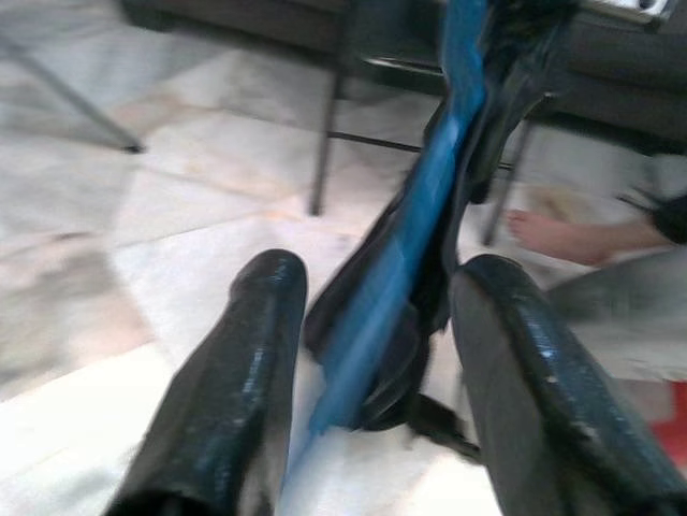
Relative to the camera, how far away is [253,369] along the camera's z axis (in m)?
0.062

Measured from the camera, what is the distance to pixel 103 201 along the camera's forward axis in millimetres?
921

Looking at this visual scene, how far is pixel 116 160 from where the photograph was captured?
3.202 ft

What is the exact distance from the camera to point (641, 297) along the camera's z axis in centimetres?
30.5

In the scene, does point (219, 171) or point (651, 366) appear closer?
point (651, 366)

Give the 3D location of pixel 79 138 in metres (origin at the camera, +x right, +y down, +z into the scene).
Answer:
(-0.619, -0.291, 0.995)

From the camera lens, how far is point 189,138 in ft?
3.409

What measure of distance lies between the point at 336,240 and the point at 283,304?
879 millimetres

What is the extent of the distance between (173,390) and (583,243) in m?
0.953

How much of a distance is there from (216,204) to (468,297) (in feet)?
3.043

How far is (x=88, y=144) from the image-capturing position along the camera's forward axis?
3.246ft

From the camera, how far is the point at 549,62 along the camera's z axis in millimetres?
196

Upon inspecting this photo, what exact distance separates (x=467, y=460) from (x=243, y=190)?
0.718 metres

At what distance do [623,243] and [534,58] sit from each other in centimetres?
79.0

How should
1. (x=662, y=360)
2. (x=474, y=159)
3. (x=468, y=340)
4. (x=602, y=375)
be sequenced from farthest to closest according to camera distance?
1. (x=662, y=360)
2. (x=474, y=159)
3. (x=468, y=340)
4. (x=602, y=375)

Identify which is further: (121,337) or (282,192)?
(282,192)

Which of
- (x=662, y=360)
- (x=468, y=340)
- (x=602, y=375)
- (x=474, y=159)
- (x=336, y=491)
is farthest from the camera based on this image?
(x=336, y=491)

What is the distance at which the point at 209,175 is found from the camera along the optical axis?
0.992 metres

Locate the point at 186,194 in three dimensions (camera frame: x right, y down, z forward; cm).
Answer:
(-35.4, -15.3, 95.8)

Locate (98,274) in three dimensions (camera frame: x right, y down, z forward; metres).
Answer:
(-0.488, 0.023, 0.845)

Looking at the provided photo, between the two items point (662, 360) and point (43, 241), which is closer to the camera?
point (662, 360)

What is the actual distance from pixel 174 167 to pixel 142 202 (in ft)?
0.384

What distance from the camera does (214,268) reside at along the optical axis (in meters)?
0.881
